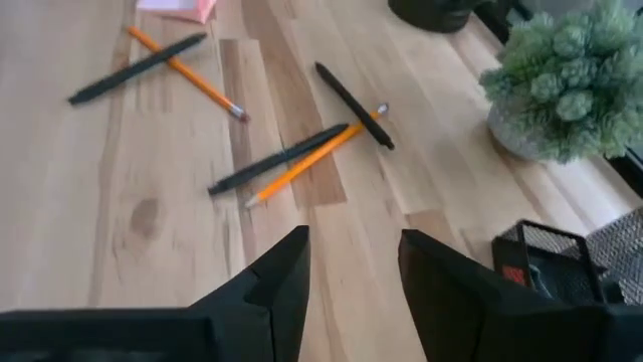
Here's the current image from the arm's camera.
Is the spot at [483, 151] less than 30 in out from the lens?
Yep

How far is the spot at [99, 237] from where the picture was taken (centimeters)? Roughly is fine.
22 cm

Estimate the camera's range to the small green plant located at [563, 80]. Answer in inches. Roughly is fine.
10 in

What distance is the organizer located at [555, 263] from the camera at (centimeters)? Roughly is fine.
26 cm

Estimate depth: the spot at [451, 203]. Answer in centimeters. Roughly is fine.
29 cm

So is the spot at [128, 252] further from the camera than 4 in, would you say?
Yep

